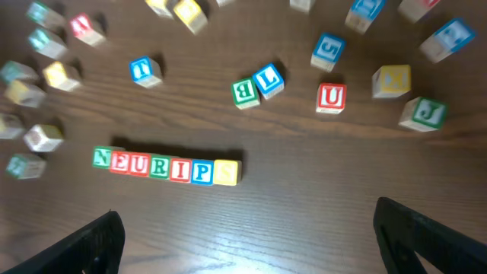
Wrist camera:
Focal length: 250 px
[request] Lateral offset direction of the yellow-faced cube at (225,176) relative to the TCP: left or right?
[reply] left
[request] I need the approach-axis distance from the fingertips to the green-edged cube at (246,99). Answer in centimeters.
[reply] roughly 23.2 centimeters
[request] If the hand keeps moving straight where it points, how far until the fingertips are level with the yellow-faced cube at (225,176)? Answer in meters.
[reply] roughly 0.190 meters
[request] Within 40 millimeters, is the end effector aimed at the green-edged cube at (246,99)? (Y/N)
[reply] Y
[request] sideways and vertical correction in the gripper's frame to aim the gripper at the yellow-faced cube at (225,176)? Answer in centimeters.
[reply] 2.1 centimeters left / 10.4 centimeters down
